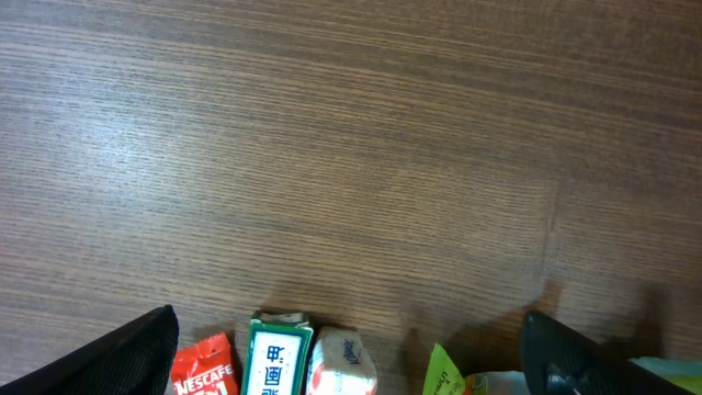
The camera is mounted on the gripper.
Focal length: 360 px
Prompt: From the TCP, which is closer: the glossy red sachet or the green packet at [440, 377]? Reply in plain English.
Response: The green packet sits closer.

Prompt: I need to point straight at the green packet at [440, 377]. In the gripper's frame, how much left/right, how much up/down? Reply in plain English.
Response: To line the gripper up with the green packet at [440, 377] in its own frame, it should move 4.8 centimeters to the right and 9.1 centimeters down.

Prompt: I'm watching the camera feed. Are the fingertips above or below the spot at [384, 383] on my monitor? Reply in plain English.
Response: In the image, the fingertips are above the spot at [384, 383].

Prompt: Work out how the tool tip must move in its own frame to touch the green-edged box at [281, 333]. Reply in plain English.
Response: 3.4 centimeters to the left, 6.8 centimeters down and 6.5 centimeters forward in the gripper frame.

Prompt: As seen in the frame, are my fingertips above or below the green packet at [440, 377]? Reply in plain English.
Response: In the frame, the fingertips are above the green packet at [440, 377].

